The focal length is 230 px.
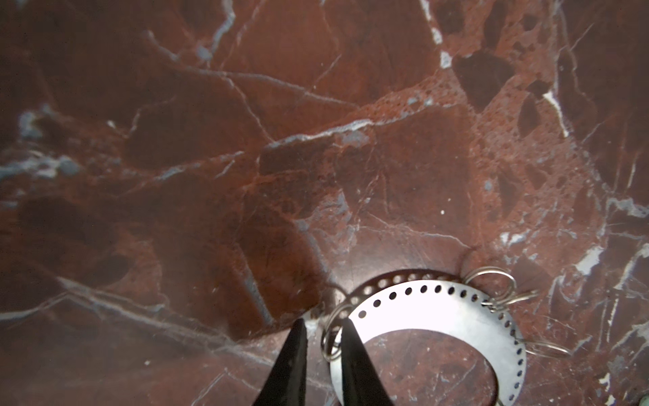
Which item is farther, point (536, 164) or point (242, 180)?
point (536, 164)

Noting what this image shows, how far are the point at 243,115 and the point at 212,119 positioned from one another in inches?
0.43

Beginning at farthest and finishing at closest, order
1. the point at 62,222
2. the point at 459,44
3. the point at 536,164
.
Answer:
the point at 536,164 → the point at 459,44 → the point at 62,222

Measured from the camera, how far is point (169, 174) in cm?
8.1

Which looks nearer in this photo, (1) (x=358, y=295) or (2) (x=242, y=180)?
(2) (x=242, y=180)

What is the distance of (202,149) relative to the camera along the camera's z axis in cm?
8.2

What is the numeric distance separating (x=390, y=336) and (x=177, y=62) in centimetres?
14.1

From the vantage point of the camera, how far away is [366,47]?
0.088 meters

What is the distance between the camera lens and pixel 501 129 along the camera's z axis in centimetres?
10.9

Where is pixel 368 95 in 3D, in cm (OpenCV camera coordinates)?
(1.8, -4.0, 9.2)

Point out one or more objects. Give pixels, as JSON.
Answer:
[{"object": "small wire ring", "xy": [330, 339]}]

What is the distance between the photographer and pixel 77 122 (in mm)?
73

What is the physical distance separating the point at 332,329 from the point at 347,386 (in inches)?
1.16

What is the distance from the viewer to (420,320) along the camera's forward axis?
0.114m

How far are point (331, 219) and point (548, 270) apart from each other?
0.136 meters

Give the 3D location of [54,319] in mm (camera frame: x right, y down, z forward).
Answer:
(-95, 39, 81)

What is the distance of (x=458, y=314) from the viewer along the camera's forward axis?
11.9cm

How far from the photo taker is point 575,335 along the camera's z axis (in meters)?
0.149
